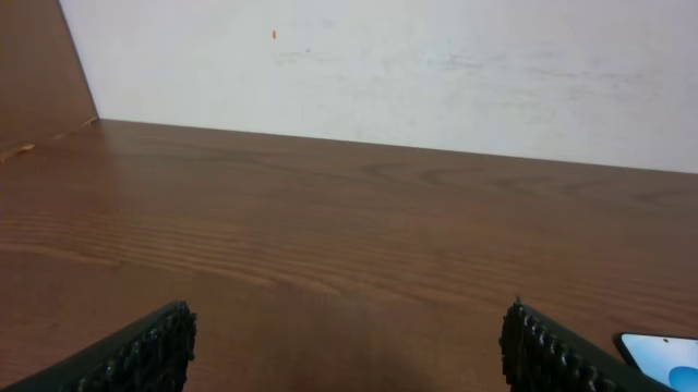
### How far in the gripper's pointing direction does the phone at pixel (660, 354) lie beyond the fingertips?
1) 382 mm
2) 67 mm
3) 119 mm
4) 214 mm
3) 119 mm

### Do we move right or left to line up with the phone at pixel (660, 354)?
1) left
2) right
2) right

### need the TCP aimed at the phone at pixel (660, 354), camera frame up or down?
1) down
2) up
1) down

